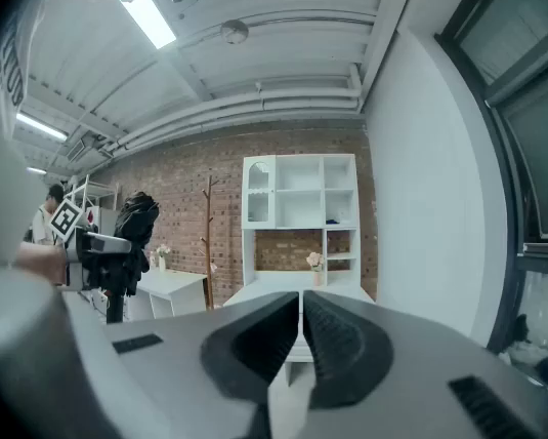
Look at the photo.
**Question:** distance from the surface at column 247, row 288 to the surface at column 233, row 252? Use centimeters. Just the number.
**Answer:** 53

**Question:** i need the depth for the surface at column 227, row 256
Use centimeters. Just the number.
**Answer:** 171

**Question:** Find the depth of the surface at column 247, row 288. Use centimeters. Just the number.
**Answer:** 127

